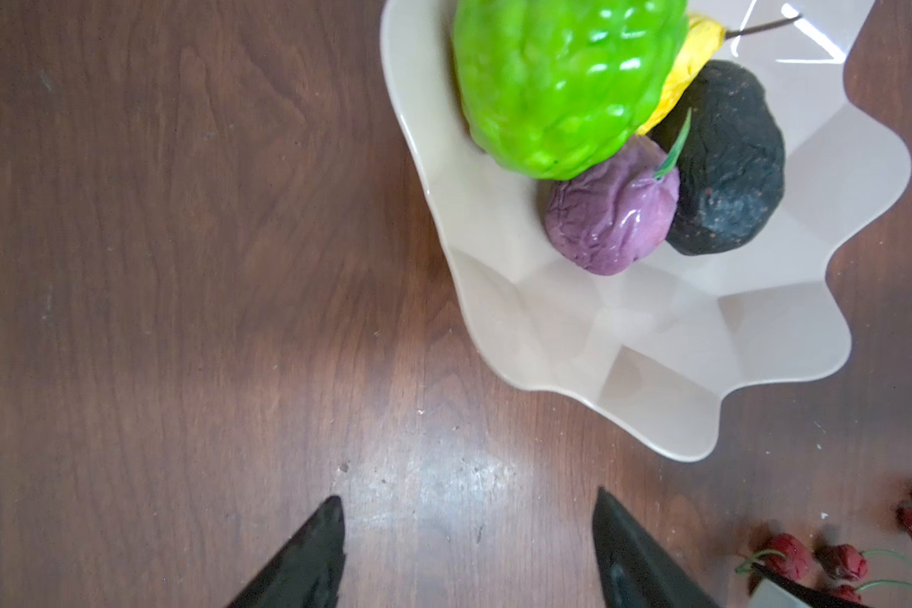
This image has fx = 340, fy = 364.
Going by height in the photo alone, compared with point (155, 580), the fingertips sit higher.
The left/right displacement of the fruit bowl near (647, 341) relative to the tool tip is 9 cm to the right.
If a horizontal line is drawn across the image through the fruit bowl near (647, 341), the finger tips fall below it.
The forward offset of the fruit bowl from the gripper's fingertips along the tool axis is 9 cm.
